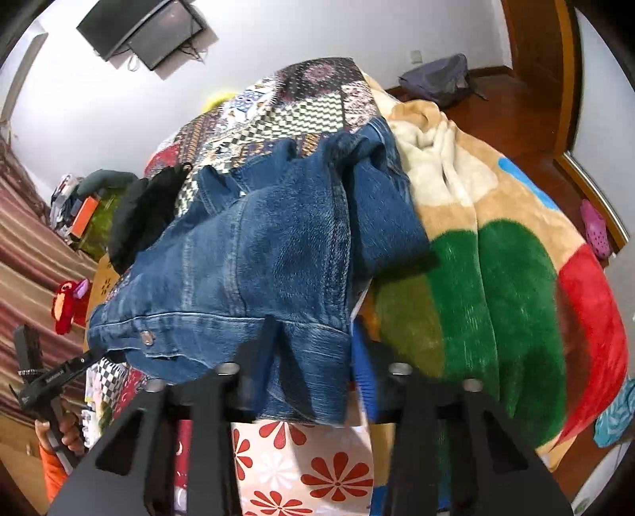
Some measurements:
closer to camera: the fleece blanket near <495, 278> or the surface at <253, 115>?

The fleece blanket near <495, 278>.

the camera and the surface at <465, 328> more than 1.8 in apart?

Yep.

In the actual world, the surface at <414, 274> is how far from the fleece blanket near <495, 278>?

Roughly 6.1 cm.

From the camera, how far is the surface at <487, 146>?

Roughly 22.8 cm.

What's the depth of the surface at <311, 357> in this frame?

Roughly 10.9 cm.

